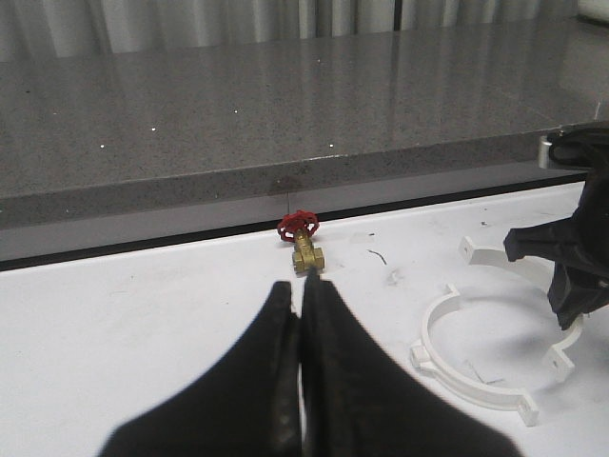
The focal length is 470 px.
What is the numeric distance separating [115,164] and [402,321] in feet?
1.269

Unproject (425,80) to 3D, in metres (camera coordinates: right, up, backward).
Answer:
(0.211, 0.223, -0.822)

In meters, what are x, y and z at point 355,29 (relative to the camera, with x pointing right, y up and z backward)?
(0.128, 0.452, -1.194)

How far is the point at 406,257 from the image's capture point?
55.3 centimetres

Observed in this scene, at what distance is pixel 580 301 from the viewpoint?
36.8 centimetres

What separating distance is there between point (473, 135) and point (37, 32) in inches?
37.61

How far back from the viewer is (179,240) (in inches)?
23.61

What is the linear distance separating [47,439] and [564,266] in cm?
42.5

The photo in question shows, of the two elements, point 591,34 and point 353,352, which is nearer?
point 353,352

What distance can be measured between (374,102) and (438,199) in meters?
0.191

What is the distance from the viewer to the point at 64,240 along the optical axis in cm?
56.7

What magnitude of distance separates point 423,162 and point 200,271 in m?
0.314

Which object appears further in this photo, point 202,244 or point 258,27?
point 258,27

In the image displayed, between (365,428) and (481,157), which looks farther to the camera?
(481,157)

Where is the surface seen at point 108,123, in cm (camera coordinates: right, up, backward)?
(-29.3, 12.5, -69.8)

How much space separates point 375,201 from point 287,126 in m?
0.164

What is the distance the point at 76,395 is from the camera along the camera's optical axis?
409 mm

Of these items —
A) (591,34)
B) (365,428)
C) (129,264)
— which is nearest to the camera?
(365,428)

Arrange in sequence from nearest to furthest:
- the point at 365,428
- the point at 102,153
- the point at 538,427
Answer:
the point at 365,428, the point at 538,427, the point at 102,153

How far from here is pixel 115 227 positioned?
57.2 centimetres

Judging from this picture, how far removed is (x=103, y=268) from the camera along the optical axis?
559mm

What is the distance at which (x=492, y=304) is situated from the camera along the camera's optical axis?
1.584 ft

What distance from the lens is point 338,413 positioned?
6.4cm
